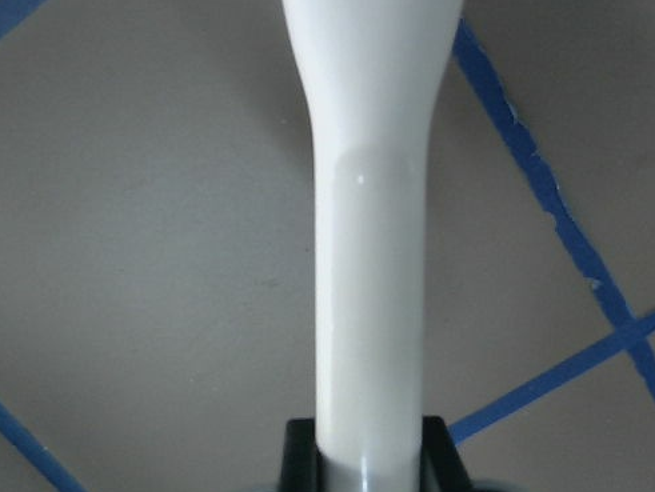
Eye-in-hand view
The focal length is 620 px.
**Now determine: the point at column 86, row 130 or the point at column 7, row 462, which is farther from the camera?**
point at column 7, row 462

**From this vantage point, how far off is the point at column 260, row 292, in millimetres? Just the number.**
243

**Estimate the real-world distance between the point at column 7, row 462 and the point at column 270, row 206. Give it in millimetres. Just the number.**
163

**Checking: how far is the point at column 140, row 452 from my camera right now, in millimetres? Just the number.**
267

